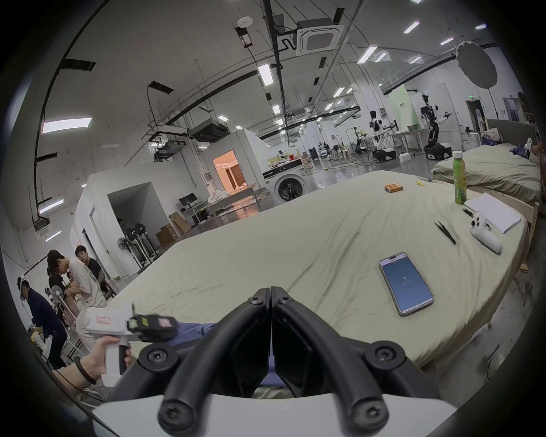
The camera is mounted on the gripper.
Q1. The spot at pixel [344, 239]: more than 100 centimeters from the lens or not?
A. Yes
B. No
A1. B. No

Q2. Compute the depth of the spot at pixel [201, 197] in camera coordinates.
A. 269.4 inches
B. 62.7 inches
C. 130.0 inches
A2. A. 269.4 inches

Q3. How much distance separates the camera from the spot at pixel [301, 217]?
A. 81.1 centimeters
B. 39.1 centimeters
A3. A. 81.1 centimeters

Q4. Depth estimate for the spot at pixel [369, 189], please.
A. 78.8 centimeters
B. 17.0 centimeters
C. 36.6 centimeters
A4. A. 78.8 centimeters

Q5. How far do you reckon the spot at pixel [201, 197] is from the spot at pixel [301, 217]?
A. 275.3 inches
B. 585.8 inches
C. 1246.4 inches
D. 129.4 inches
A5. A. 275.3 inches

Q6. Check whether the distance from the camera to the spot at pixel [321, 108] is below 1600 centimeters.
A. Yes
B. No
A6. A. Yes

